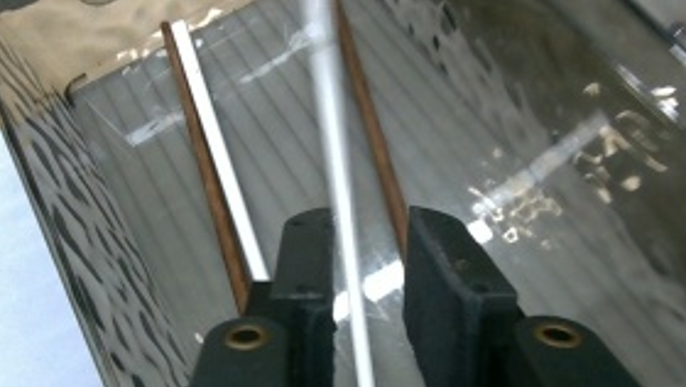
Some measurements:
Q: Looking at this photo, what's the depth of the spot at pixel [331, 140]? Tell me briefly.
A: About 22.5 cm from the camera.
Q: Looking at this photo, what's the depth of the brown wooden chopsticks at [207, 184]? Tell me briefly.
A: About 21.9 cm from the camera.
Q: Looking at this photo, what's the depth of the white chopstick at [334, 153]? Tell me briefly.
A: About 22.3 cm from the camera.
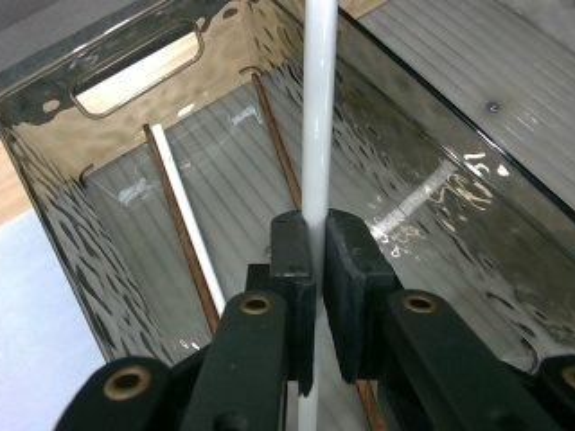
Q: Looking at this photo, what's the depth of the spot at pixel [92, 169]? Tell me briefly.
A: About 26.0 cm from the camera.
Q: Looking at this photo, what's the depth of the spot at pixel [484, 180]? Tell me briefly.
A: About 15.5 cm from the camera.
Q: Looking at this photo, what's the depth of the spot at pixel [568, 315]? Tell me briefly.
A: About 15.6 cm from the camera.
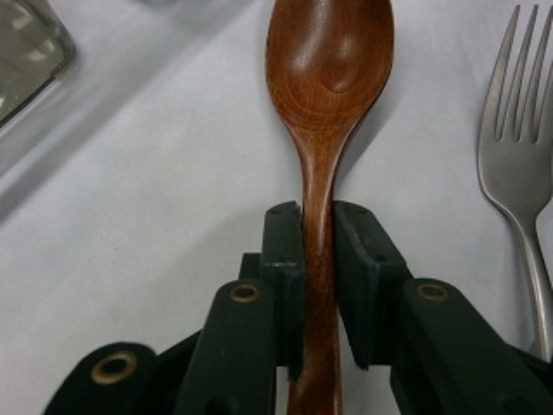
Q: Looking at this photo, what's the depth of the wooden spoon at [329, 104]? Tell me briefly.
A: About 10.0 cm from the camera.
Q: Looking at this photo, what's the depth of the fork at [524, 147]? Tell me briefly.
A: About 12.0 cm from the camera.
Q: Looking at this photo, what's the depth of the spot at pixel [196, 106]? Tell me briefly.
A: About 12.6 cm from the camera.
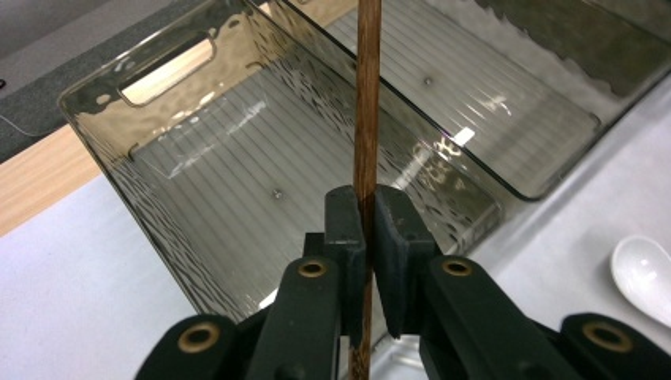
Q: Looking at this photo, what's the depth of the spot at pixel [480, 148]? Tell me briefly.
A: About 28.0 cm from the camera.
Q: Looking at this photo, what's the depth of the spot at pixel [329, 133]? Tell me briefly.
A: About 29.5 cm from the camera.
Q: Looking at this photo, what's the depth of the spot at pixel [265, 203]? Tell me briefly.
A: About 27.3 cm from the camera.
